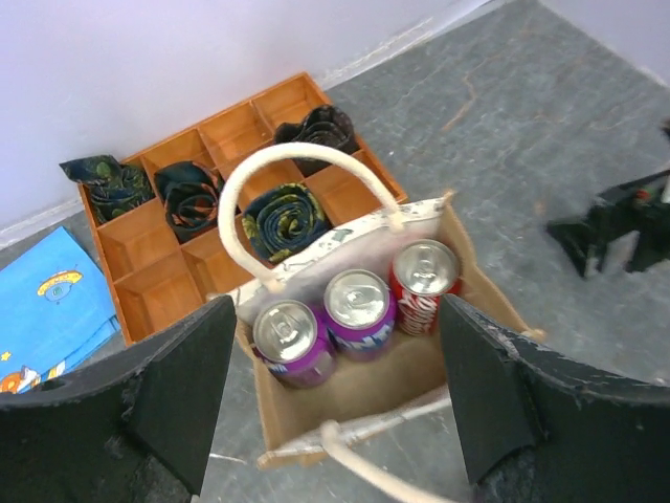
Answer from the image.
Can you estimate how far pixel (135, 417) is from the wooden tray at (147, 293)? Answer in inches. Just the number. 18.3
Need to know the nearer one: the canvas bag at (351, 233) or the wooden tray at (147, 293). canvas bag
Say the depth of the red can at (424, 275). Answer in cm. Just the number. 35.1
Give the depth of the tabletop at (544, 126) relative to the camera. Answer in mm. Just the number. 550
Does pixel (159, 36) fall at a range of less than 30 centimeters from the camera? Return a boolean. false
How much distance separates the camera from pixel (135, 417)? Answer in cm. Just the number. 7.6
